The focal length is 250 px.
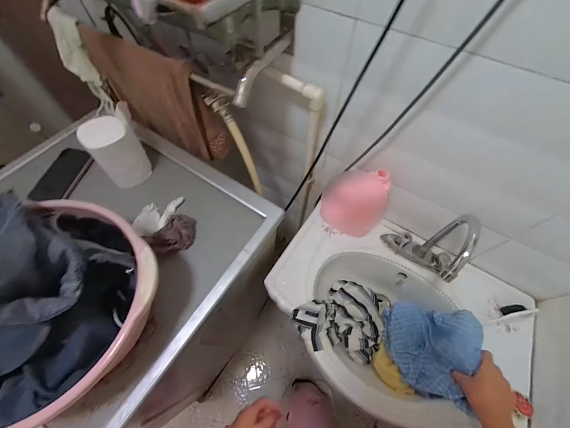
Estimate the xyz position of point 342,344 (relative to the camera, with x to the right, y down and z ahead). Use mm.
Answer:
(138, 311, 602)

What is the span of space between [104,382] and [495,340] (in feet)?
2.637

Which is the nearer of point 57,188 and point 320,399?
point 57,188

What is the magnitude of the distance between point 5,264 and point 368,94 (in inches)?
22.81

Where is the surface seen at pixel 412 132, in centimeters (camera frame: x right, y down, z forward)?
(25.4, -16.1, 50.0)

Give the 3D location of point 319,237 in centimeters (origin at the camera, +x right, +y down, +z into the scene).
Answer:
(9.2, 6.2, 68.1)

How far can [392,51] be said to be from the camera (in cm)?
40.1

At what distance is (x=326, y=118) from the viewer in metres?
0.552

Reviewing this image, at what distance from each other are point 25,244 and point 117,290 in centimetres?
14.4

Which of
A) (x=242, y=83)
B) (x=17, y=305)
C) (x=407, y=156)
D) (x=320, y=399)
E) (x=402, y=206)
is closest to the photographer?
(x=17, y=305)

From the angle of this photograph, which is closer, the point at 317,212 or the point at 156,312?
the point at 156,312

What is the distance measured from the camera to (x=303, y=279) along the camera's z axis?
622 mm

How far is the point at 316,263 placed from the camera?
25.48 inches

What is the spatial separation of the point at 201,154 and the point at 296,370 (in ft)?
3.597

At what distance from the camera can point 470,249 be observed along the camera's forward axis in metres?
0.439

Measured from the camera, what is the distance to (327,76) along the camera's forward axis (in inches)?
19.34

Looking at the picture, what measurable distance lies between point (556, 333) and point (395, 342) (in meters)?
0.347

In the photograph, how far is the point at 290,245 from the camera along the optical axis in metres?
0.662

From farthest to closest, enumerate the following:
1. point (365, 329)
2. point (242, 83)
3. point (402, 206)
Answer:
point (402, 206), point (365, 329), point (242, 83)

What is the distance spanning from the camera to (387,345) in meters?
0.583

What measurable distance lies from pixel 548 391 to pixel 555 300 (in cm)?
20.4

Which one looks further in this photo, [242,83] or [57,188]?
[57,188]

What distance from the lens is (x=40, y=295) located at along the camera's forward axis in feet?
0.973
